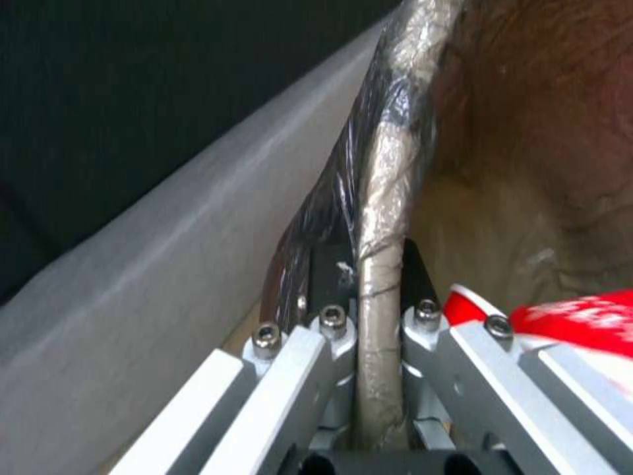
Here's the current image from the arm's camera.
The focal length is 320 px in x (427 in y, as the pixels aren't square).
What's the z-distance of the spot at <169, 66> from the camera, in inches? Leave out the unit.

9.7

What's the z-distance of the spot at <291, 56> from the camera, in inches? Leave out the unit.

13.7

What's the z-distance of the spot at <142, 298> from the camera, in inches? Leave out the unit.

10.7

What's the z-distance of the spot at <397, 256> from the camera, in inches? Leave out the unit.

3.8

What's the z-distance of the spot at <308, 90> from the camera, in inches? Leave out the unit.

14.8

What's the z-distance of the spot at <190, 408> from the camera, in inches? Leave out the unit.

2.8

